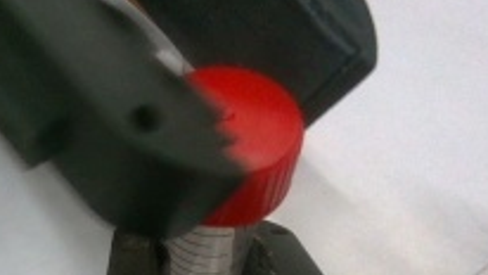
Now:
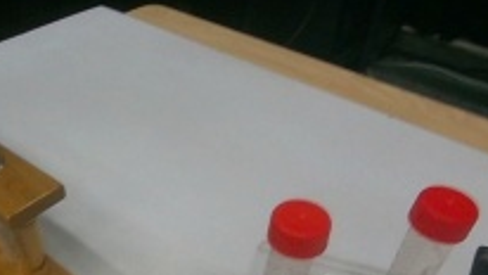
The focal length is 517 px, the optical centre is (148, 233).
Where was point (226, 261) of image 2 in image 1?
[453, 184]
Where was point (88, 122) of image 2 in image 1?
out of view
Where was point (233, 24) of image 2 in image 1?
out of view
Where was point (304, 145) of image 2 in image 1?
out of view
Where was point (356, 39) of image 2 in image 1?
out of view
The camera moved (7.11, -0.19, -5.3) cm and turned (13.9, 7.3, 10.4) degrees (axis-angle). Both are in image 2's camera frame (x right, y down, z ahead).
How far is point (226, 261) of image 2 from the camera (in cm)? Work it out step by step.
Same point in image 1: (453, 184)
Lens distortion: small
With the camera's turn undone = (453, 184) rotated by (-13.9, -7.3, -10.4) degrees = (367, 263)
Disparity in x = 367 - 226 = 141 px
Pixels from centre = 367 - 148 = 219 px
Depth = (focal length * move right - pixels from centre * move ahead) / disparity = (517 * 7.11 - 219 * (-5.3)) / 141 = (3675.87 - (-1160.7)) / 141 = 4836.57 / 141 = 34.3 cm
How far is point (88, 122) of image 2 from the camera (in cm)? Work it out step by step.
Same point in image 1: out of view, so can't triangulate
Estimated depth ~ 46.7 cm
